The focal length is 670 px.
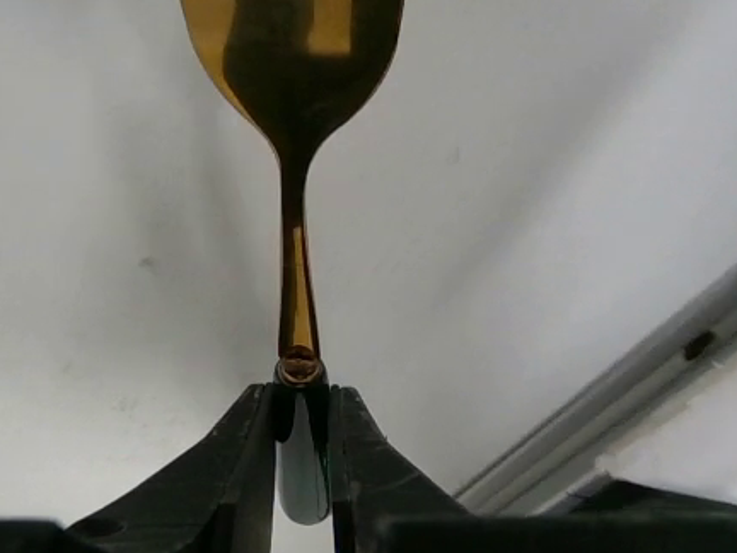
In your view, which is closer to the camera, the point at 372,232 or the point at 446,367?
the point at 372,232

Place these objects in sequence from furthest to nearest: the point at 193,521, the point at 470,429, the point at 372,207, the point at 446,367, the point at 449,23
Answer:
the point at 470,429
the point at 446,367
the point at 372,207
the point at 449,23
the point at 193,521

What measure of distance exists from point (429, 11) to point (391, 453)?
2.73 inches

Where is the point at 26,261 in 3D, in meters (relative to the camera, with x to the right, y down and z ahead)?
(-0.075, -0.003, 0.142)

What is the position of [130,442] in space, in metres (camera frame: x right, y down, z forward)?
(-0.072, 0.050, 0.195)

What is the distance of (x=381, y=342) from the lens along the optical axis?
6.54 inches

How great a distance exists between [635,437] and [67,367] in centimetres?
16.2

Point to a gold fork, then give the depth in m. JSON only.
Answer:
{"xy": [297, 62], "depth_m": 0.097}

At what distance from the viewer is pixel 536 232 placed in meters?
0.143

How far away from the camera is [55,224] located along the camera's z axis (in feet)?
0.442

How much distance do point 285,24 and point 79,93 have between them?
0.044 metres

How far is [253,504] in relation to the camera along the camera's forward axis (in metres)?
0.099

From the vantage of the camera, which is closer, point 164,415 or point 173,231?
point 173,231

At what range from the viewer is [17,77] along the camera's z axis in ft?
0.368

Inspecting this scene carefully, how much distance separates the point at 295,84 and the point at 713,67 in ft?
0.237

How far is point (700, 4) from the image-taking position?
4.37 inches

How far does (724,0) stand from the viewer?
111 millimetres

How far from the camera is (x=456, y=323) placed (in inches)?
6.41
